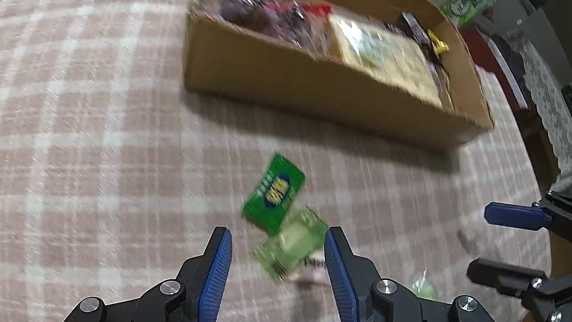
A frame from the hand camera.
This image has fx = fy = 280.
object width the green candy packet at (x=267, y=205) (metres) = 0.022
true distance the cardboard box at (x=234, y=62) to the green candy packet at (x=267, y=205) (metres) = 0.080
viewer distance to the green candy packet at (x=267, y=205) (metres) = 0.156
